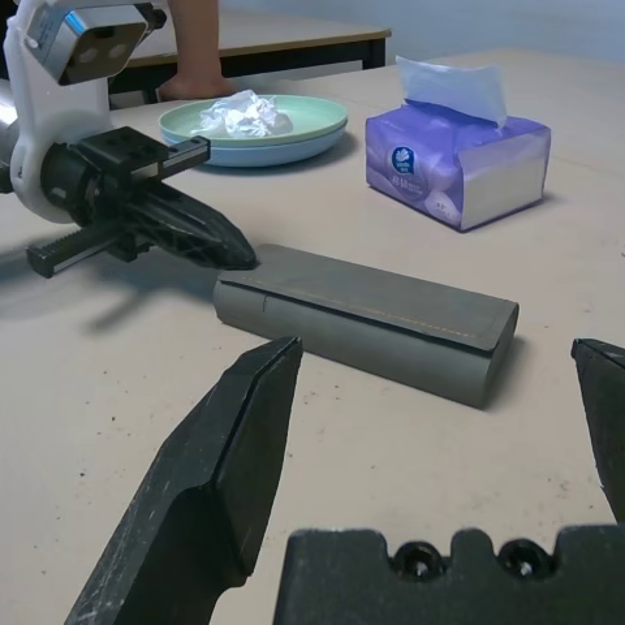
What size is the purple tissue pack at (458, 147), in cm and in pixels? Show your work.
Actual size ~ 14.6 cm
Edges: (365, 138), (548, 156)
Size in pixels = sqrt((548 - 365)**2 + (156 - 138)**2) = 184 px
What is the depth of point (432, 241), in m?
0.363
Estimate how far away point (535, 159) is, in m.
0.395
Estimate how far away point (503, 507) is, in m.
0.185
